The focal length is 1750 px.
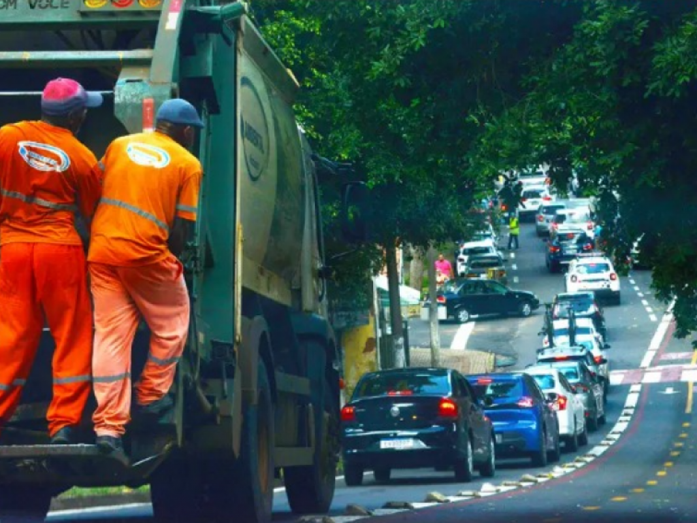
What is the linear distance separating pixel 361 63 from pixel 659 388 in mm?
29456

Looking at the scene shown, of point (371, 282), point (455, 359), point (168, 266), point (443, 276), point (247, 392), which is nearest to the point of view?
point (168, 266)

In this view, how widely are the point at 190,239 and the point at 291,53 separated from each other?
1964 cm

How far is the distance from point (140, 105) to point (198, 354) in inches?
53.6

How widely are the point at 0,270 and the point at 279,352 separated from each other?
14.7 feet

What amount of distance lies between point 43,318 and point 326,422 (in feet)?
19.0

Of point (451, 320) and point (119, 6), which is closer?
point (119, 6)

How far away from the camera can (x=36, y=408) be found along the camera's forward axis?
8.94 m

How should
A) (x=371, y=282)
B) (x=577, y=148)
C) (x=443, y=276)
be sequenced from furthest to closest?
1. (x=443, y=276)
2. (x=371, y=282)
3. (x=577, y=148)

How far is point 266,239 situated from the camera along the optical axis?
11.6 metres

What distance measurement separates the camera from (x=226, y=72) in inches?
409

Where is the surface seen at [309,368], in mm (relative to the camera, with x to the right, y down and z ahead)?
(-297, 822, 13498)

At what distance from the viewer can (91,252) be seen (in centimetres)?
852

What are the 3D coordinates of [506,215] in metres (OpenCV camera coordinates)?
(6.06, -1.76, 67.23)

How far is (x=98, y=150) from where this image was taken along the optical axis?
10209 mm

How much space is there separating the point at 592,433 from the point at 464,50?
22.1 meters

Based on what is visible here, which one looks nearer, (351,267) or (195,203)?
(195,203)

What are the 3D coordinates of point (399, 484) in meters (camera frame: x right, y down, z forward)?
(0.64, 2.81, 22.10)

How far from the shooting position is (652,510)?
595 inches

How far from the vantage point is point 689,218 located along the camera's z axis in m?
15.7

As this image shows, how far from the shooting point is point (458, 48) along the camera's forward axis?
15.4 meters

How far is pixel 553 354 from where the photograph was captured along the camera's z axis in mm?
40500

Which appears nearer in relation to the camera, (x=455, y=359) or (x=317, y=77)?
(x=317, y=77)
